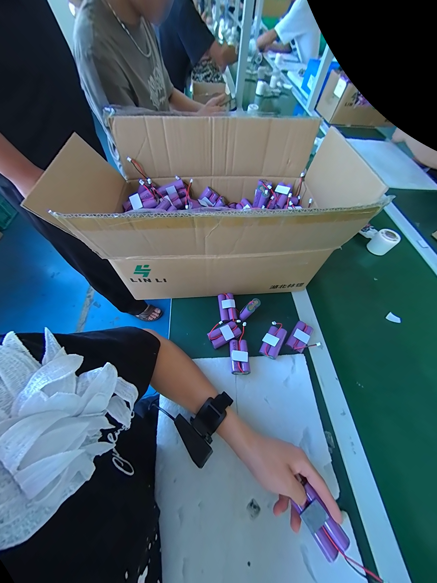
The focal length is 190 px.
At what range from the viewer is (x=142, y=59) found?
66.0 centimetres

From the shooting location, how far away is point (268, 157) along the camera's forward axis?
417 mm

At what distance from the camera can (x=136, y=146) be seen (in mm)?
371

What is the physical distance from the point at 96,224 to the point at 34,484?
0.729 feet

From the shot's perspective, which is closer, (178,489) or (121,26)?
(178,489)

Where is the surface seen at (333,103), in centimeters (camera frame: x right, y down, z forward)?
(61.7, -101.0, 101.0)

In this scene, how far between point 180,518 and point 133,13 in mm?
1273

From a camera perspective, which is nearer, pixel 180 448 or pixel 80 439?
pixel 80 439

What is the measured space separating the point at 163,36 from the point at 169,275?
1577mm

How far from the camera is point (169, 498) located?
0.270 meters

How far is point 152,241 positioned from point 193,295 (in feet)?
0.653

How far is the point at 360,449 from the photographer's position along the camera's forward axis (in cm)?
31.7

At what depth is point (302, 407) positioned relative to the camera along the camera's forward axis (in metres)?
0.338

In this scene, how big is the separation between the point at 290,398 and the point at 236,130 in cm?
52.5

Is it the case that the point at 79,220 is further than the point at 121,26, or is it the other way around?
the point at 121,26

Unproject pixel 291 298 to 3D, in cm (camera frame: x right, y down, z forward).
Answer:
(18.3, 1.7, 46.9)

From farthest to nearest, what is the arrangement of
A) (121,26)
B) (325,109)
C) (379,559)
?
(325,109)
(121,26)
(379,559)

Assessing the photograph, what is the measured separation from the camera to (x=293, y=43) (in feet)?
5.735

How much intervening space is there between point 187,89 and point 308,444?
1884 mm

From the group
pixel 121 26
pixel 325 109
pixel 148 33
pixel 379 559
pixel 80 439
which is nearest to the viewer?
pixel 80 439

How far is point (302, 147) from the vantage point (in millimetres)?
399

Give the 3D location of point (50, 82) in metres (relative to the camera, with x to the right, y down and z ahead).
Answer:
(-0.399, -0.494, 0.445)

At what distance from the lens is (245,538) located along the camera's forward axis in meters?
0.258
